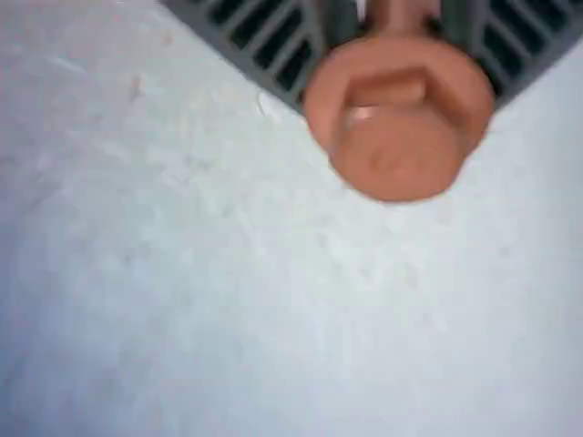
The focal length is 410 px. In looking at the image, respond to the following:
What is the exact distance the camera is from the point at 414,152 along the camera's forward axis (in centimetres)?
7.7

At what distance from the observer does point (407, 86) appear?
0.243ft

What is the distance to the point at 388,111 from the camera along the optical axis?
0.074 m
